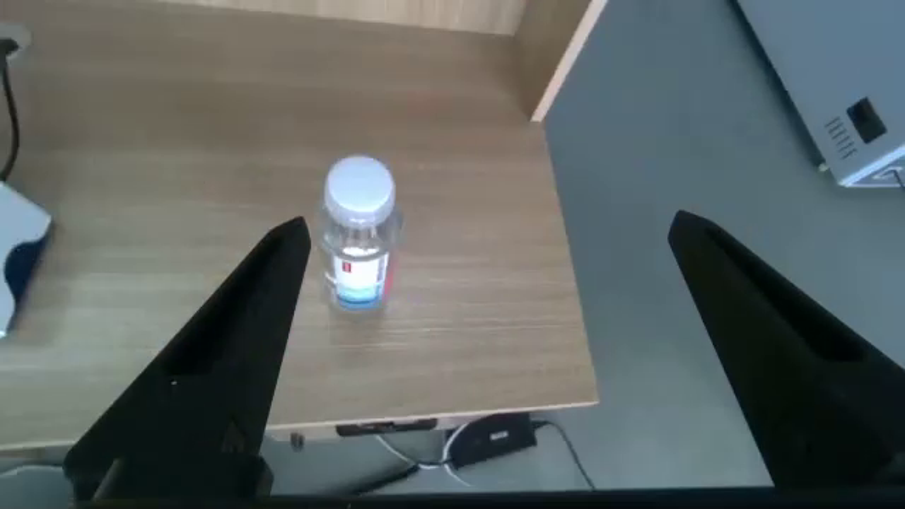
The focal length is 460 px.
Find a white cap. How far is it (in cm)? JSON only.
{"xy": [359, 188], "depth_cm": 29.3}
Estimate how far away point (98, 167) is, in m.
0.431
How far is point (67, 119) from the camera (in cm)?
44.0
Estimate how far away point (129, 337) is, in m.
0.388
